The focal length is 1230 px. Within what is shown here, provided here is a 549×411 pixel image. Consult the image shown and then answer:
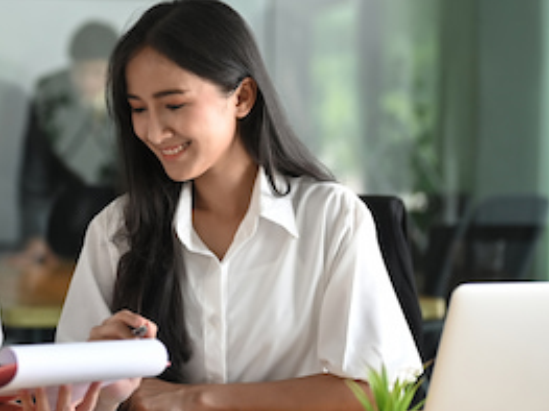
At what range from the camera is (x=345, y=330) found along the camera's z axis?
6.30 feet

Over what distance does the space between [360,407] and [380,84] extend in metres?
1.94

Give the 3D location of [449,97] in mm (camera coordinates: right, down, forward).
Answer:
(518, -323, 3723)

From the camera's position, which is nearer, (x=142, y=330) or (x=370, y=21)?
(x=142, y=330)

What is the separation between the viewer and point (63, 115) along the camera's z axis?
10.9 feet

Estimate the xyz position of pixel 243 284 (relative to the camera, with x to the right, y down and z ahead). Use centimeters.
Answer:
(-5, 13, 203)

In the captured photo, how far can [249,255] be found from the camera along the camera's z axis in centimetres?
203

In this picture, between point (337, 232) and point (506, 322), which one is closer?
point (506, 322)

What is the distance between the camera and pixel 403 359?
1.93 metres

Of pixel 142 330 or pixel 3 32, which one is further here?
pixel 3 32

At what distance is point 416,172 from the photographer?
369 centimetres

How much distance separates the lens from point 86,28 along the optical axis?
333cm

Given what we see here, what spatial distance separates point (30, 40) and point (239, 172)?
1368 mm

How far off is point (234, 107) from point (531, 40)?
6.41ft

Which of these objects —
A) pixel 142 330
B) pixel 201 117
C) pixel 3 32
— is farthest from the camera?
pixel 3 32

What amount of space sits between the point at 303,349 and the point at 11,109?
1.54 m

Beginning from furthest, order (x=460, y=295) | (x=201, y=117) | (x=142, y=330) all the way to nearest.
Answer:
(x=201, y=117) → (x=142, y=330) → (x=460, y=295)

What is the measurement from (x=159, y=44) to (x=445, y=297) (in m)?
1.92

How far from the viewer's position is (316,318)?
2.03 metres

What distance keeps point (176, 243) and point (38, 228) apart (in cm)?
135

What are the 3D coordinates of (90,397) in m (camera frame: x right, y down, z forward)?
(-0.23, 0.24, 1.54)

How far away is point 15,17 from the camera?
3.26 meters

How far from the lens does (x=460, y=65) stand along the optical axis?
373 cm
